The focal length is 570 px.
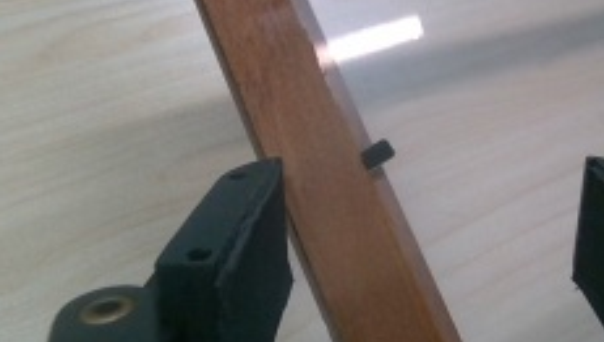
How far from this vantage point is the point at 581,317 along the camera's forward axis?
17.6 cm

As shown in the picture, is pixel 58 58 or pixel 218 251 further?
pixel 58 58

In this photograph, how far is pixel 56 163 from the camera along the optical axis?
0.189 m

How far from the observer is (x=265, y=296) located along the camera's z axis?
8.5 cm

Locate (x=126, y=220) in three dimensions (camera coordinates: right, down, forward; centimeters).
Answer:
(-5.2, 1.5, 18.0)

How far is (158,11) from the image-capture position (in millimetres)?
232

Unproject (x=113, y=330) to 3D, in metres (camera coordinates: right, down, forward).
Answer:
(-0.020, 0.017, 0.063)

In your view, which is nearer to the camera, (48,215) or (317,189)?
(317,189)

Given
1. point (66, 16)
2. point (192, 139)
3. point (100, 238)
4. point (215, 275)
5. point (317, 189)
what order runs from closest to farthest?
point (215, 275) < point (317, 189) < point (100, 238) < point (192, 139) < point (66, 16)

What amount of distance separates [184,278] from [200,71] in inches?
6.22

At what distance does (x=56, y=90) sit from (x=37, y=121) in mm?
14

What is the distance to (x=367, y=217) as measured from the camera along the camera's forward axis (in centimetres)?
9.1

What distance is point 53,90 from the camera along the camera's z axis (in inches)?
8.06

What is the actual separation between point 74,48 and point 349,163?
0.515ft

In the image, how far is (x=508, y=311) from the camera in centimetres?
17.4

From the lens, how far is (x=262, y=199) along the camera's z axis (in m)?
0.086

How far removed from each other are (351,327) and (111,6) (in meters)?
0.187

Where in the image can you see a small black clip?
(375, 157)
